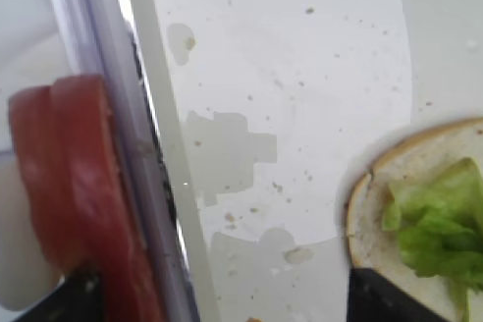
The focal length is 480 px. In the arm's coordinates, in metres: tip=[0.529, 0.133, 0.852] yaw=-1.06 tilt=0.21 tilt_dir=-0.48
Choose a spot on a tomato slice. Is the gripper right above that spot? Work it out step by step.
Tomato slice: pixel (135, 319)
Where the gripper would land: (193, 219)
Error right in the picture ~ -0.023 m
Error up in the picture ~ -0.009 m
Picture right, in the arm's axes = (cos(yaw), sin(yaw)) = (cos(-1.06), sin(-1.06)) = (0.489, -0.872)
Picture up, in the arm's axes = (-sin(yaw), cos(yaw)) = (0.872, 0.489)
Move = error right * picture right + error up * picture up = -0.023 * (0.489, -0.872) + (-0.009) * (0.872, 0.489) = (-0.019, 0.016) m
Goal = tip + move = (0.529, 0.133) + (-0.019, 0.016) = (0.510, 0.149) m
Length of the move = sqrt((-0.019)**2 + 0.016**2) = 0.025 m
Lined up (within 0.02 m)? 0.025 >= 0.02, so no
